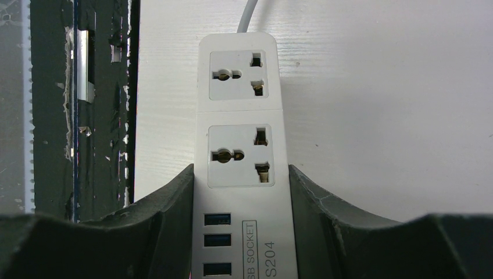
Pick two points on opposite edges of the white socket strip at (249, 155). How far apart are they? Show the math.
Physical size ≈ 4.7 cm
Endpoints: (195, 155), (286, 155)
Size in the image = 286 - 195 = 91 px
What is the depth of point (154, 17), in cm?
23.5
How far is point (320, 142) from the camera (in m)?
0.212
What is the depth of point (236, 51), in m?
0.151
